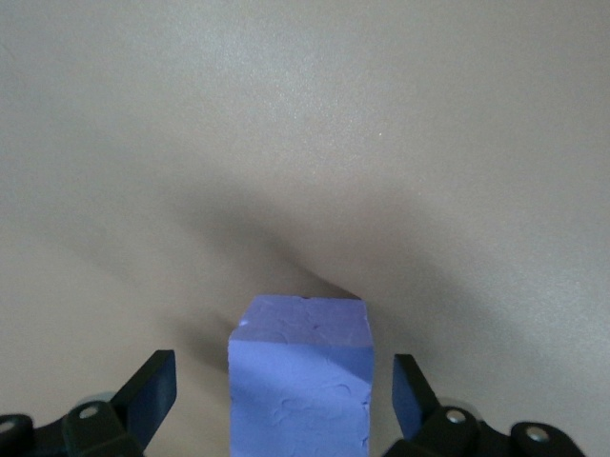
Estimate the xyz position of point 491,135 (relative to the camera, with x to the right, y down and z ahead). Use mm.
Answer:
(94, -50, 189)

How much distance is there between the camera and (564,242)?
196mm

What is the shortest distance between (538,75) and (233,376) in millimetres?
204

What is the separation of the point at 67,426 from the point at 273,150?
5.66 inches

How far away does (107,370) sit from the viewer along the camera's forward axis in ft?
0.725

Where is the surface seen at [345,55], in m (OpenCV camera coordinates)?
(0.019, -0.090, 0.186)

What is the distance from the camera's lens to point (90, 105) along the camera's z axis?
0.644ft

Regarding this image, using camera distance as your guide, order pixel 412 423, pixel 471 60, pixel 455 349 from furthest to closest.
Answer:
1. pixel 455 349
2. pixel 471 60
3. pixel 412 423

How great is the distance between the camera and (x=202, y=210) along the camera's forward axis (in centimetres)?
20.2

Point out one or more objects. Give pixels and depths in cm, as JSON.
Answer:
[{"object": "lone purple block", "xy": [302, 382], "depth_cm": 15.4}]

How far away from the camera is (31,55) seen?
193 millimetres

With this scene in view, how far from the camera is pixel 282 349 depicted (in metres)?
0.153

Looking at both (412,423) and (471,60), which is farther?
(471,60)

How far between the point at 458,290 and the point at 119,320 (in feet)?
0.640

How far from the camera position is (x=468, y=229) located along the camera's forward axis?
19.7 centimetres

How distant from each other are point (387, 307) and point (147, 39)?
7.55 inches

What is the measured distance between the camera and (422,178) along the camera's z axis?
19.4cm

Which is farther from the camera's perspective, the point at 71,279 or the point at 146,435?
the point at 71,279
